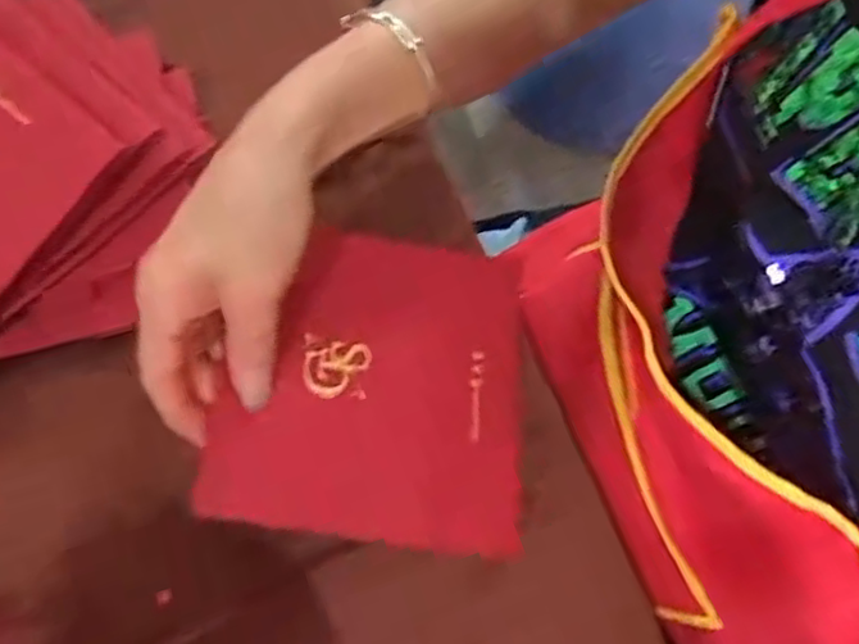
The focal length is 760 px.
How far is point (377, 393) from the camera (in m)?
0.341
